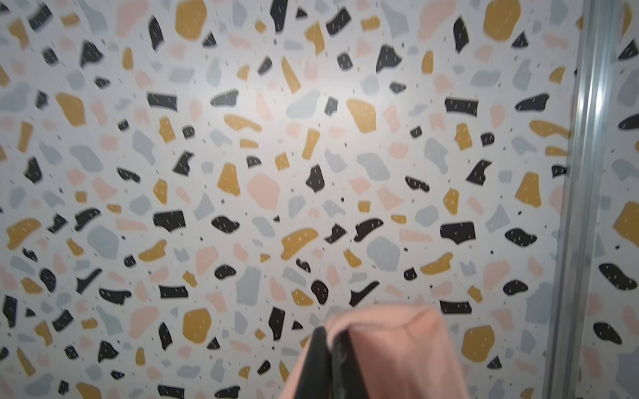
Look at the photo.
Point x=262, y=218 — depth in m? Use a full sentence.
Point x=262, y=218 lies at roughly 0.498 meters from the camera.

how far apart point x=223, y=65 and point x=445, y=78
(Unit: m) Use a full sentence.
As the crow flies, point x=223, y=65 to point x=445, y=78 is 0.364 meters.

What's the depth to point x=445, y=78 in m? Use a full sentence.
The range from the camera to point x=445, y=78 is 0.432 meters.

